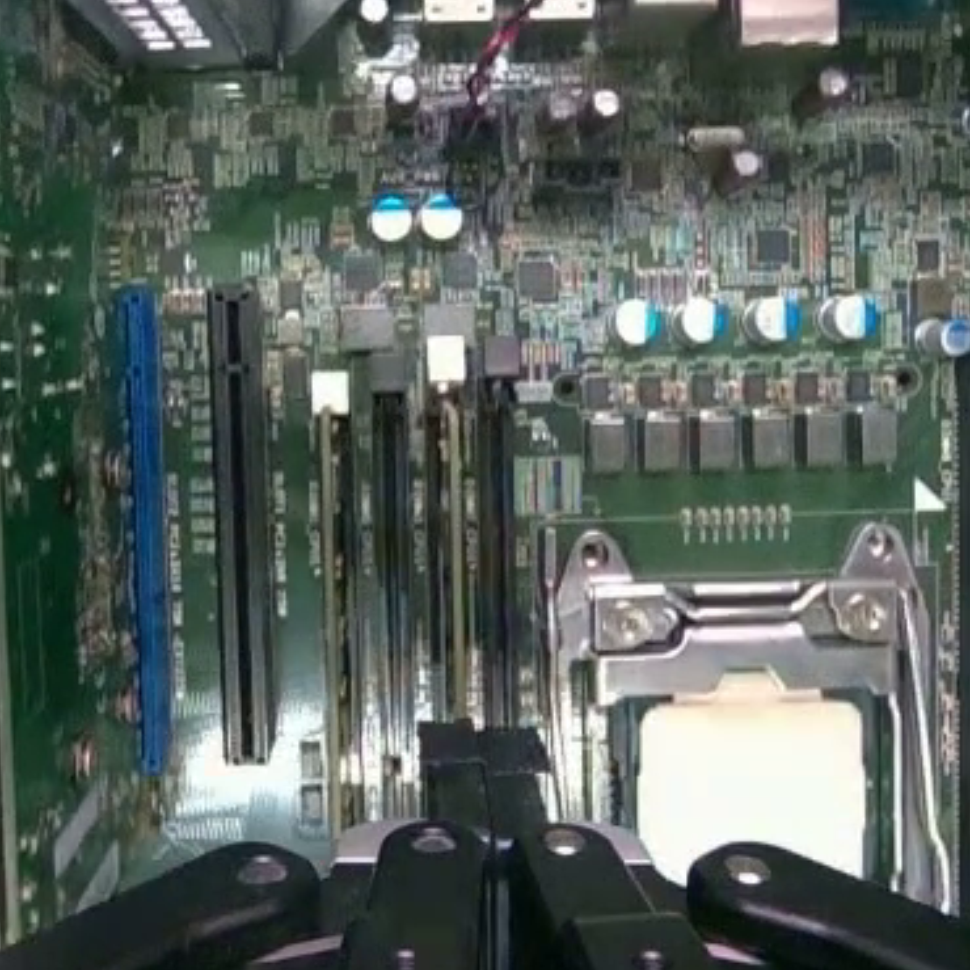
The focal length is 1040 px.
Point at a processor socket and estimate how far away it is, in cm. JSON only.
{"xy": [756, 701], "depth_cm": 19.7}
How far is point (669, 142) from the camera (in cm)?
20.0
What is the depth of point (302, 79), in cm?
19.9
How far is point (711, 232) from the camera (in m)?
0.20
